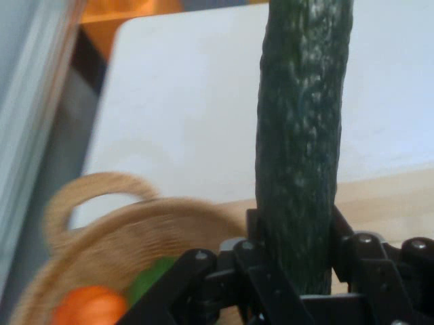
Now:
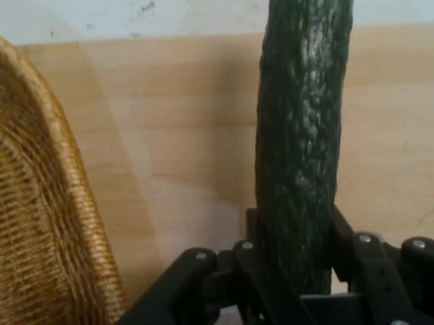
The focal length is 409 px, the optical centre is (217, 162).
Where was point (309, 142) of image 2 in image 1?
moved
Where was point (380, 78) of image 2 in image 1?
out of view
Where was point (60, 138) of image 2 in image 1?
hidden
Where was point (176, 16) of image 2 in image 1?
hidden
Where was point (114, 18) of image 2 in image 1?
hidden
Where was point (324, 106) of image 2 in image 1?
moved
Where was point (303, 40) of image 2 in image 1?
moved
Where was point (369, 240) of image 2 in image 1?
on the gripper
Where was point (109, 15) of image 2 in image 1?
hidden
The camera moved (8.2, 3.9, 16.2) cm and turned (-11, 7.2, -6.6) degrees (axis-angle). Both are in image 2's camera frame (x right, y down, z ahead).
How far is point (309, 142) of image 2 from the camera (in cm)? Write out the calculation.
In image 1: it moved, so can't triangulate
Depth by eye ≈ 14.7 cm
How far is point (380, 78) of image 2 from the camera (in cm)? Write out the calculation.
In image 1: out of view, so can't triangulate
Depth by eye ≈ 27.7 cm
